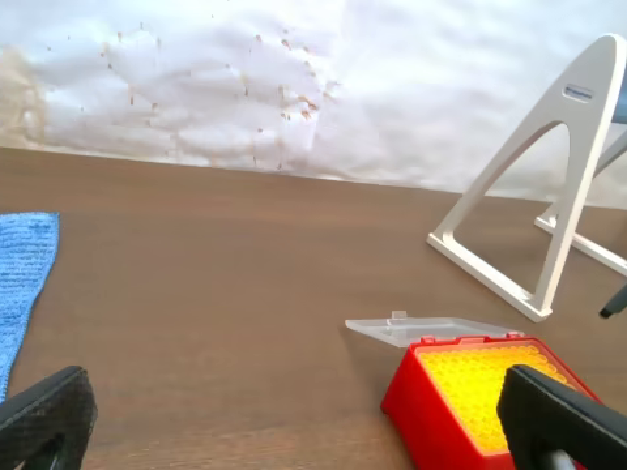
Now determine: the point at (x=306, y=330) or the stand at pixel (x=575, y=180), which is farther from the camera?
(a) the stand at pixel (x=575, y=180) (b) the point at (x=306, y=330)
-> a
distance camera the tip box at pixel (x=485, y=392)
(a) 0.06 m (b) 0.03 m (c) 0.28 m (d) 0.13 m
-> c
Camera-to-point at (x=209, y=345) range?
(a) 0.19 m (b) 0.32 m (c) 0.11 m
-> b
